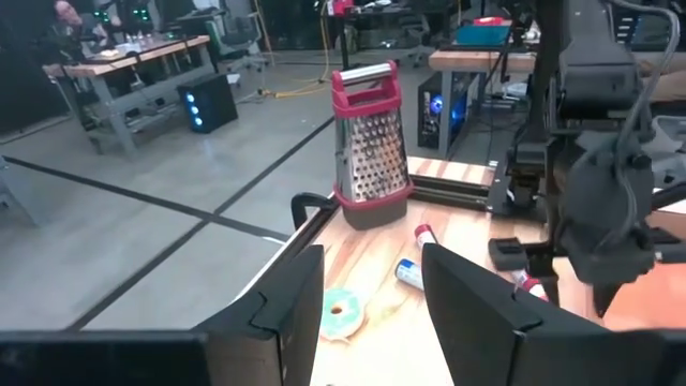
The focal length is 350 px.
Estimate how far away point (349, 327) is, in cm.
50.3
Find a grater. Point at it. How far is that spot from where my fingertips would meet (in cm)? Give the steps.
Where the fingertips would meet: at (377, 257), depth ≈ 11.0 cm
Grater: at (372, 188), depth ≈ 67.1 cm
Ahead = object depth − fingertip depth = 67.1 − 11.0 = 56.1 cm
Right of the fingertips ≈ 4.2 cm
Down from the fingertips ≈ -3.5 cm
Total distance = √(ahead² + right² + down²) = √(56.1² + 4.2² + (-3.5)²) = 56.4 cm
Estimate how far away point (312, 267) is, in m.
0.086
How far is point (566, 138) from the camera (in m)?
0.329
